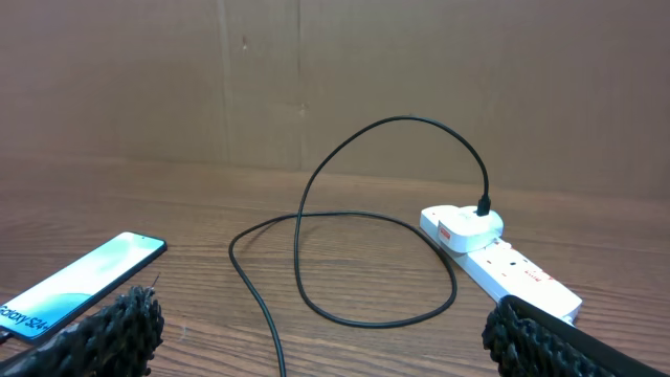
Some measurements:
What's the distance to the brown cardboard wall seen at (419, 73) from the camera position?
About 55.3 cm
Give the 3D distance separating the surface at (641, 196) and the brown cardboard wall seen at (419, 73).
About 42.6 cm
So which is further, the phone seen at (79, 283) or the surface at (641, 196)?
The surface at (641, 196)
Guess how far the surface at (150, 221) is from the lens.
About 48.7 cm
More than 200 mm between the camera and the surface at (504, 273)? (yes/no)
Yes
